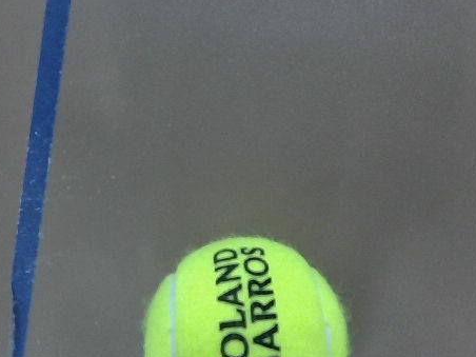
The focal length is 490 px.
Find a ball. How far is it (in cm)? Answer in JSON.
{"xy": [244, 324], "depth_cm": 14.1}
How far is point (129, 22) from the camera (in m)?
0.20
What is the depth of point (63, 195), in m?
0.21
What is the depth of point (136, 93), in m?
0.20
